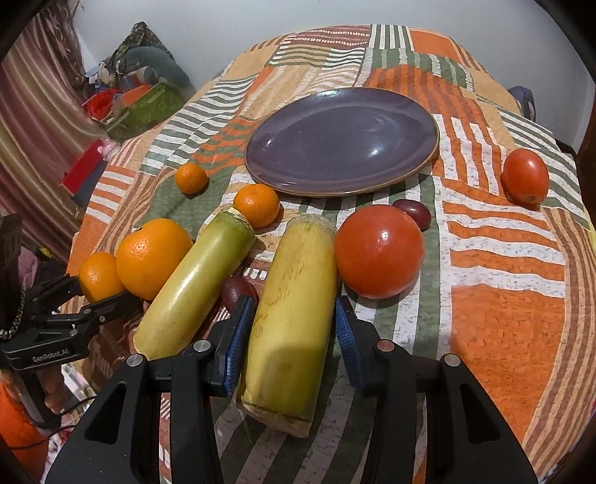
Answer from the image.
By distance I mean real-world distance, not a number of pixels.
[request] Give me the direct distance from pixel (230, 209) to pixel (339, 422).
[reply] 138 millimeters
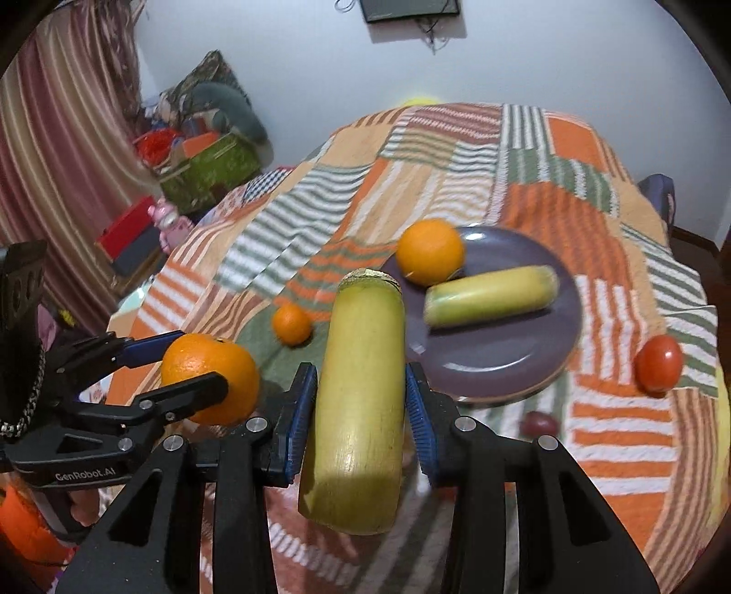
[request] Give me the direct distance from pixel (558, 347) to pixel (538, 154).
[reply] 375 millimeters
